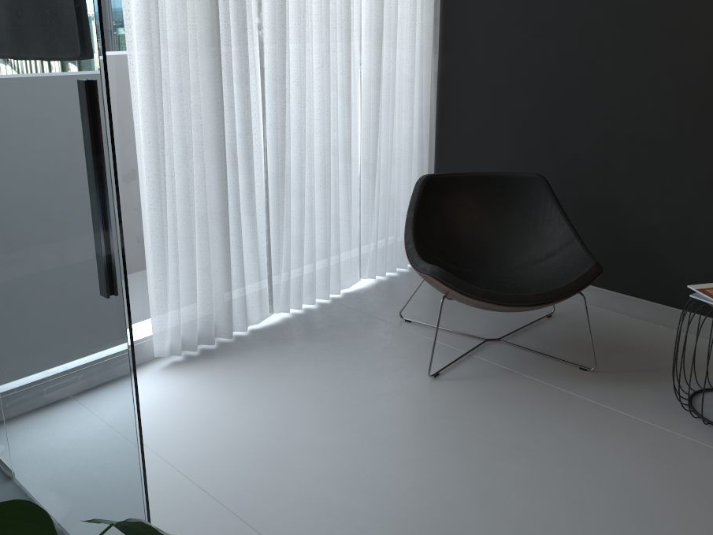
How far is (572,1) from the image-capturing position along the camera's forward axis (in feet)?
10.3

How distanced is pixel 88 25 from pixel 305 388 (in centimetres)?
179

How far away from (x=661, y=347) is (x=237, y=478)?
75.7 inches

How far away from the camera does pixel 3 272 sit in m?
1.23

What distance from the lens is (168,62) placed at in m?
2.57

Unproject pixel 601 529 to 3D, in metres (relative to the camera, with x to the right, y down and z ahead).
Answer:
(0.69, 0.73, 2.01)

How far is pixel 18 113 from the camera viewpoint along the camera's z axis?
117 cm

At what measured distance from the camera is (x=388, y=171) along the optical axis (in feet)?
11.9

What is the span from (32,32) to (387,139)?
100 inches

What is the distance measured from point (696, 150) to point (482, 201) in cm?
94

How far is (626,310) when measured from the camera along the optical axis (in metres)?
3.37

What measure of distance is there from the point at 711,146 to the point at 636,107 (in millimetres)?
364

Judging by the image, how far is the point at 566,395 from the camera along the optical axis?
106 inches

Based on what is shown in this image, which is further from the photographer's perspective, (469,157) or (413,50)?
(469,157)

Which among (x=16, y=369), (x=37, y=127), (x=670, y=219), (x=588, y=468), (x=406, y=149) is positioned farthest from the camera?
(x=406, y=149)

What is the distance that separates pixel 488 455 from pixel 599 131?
170 centimetres

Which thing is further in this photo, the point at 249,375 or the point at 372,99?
the point at 372,99

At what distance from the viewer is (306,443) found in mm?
2399

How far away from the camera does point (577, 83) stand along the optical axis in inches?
128

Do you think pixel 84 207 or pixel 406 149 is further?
pixel 406 149

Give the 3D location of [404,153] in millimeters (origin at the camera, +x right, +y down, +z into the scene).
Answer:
(260, -617, 3723)

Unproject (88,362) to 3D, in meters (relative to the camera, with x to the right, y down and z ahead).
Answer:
(-0.53, 0.19, 1.39)

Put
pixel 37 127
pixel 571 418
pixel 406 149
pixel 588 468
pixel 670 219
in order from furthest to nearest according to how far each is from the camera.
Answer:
pixel 406 149, pixel 670 219, pixel 571 418, pixel 588 468, pixel 37 127
